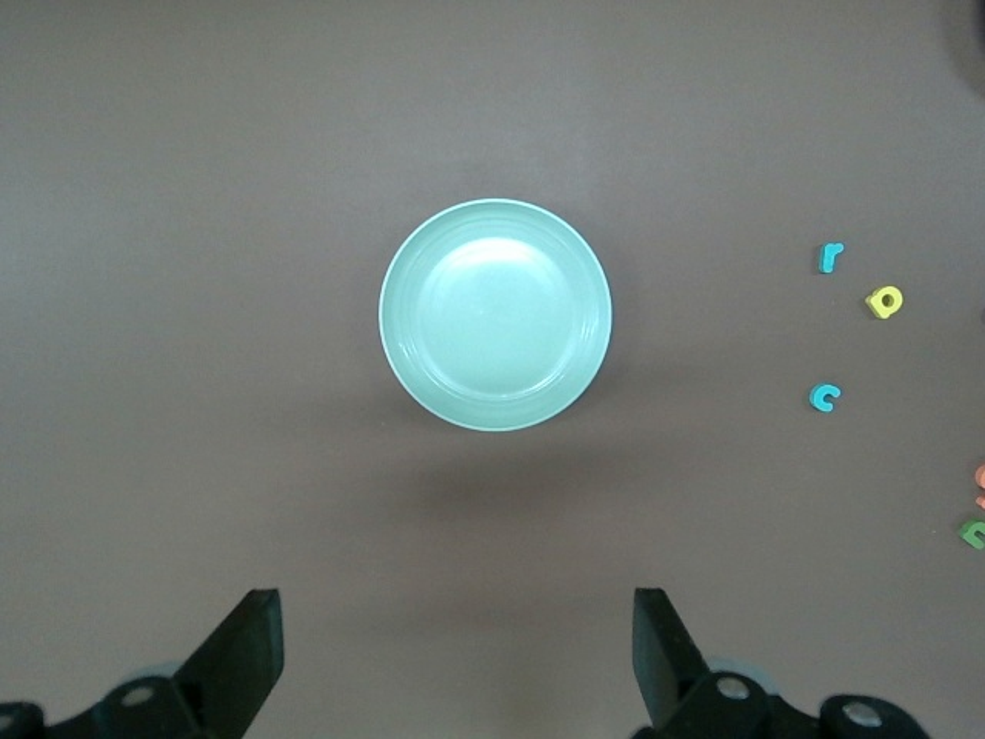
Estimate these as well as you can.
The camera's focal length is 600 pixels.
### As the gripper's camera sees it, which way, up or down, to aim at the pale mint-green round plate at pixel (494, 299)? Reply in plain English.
In the camera picture, the vertical way to aim at the pale mint-green round plate is up.

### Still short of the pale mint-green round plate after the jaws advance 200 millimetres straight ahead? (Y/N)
Y

